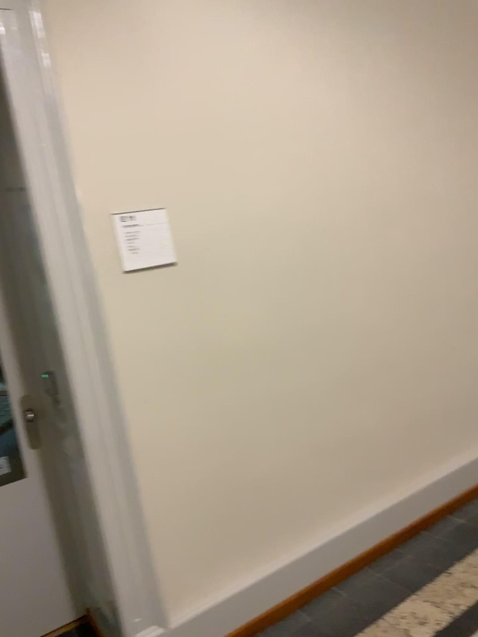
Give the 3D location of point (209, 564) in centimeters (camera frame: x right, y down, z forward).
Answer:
(-11, 100, 208)

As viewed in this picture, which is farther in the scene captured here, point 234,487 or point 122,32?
point 234,487

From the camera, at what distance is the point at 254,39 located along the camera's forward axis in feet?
7.23

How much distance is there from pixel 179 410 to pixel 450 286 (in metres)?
1.67

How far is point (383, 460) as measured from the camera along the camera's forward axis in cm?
257

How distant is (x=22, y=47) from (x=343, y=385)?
6.04ft

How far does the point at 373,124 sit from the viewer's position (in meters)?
2.56

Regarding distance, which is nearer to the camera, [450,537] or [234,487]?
[234,487]

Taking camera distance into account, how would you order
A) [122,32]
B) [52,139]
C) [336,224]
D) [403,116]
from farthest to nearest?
[403,116]
[336,224]
[122,32]
[52,139]

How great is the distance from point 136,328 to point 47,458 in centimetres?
91

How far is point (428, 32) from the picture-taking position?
9.06 ft

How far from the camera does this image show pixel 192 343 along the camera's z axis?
2.05 metres

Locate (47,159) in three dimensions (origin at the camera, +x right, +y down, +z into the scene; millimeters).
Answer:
(-640, -512, 1775)

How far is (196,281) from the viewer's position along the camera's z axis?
2.06m

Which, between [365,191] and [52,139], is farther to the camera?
[365,191]

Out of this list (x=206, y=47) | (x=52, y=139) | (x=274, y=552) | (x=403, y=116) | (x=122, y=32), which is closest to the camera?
(x=52, y=139)

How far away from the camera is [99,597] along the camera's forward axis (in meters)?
2.37

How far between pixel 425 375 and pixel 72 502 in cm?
183

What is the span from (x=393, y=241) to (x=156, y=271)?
4.14 ft

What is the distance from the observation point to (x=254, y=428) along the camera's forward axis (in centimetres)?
219

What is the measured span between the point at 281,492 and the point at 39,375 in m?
1.17

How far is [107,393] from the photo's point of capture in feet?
6.00

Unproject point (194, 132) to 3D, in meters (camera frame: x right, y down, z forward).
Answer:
(-0.17, -0.70, 2.07)
